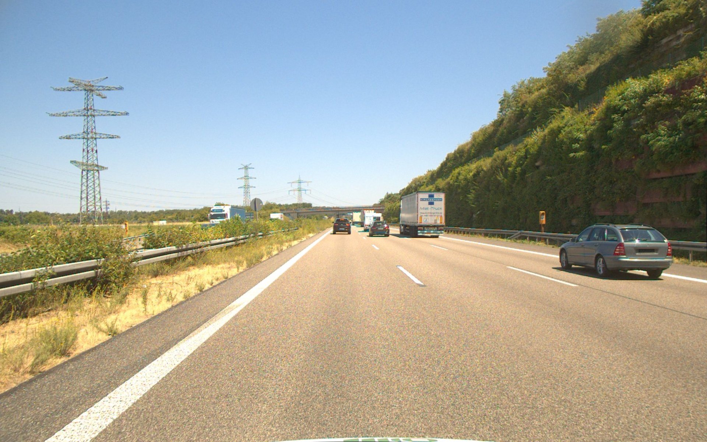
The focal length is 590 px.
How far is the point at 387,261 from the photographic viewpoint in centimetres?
2230

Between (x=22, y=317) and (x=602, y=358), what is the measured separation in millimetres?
7987

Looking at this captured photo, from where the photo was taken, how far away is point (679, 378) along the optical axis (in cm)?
592

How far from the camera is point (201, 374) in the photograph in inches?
235

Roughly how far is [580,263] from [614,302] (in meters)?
7.23

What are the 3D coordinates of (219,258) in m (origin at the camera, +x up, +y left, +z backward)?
(-1.33, 4.78, -20.36)

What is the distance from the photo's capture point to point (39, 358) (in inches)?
255

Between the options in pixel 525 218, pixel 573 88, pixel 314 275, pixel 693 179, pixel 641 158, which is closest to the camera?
pixel 314 275

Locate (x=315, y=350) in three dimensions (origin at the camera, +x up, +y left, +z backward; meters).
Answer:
(-1.51, 0.52, -7.06)

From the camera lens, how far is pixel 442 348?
7.20m

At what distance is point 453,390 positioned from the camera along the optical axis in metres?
5.40

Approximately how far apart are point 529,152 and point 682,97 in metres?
25.9

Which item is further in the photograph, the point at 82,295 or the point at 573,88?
the point at 573,88

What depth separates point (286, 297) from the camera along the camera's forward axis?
11.9 metres

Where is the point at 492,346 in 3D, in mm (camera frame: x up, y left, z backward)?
(-1539, -1659, -7426)

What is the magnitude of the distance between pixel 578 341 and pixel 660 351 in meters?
0.96

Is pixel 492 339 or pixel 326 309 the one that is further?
pixel 326 309

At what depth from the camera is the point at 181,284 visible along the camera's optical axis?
1344 cm

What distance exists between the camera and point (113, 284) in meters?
11.7

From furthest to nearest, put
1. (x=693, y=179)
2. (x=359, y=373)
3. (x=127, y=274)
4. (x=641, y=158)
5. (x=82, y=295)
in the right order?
(x=641, y=158)
(x=693, y=179)
(x=127, y=274)
(x=82, y=295)
(x=359, y=373)

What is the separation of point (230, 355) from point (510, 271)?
1303 centimetres

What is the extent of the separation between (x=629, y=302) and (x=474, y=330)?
4.53 meters

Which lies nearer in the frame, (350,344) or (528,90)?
(350,344)
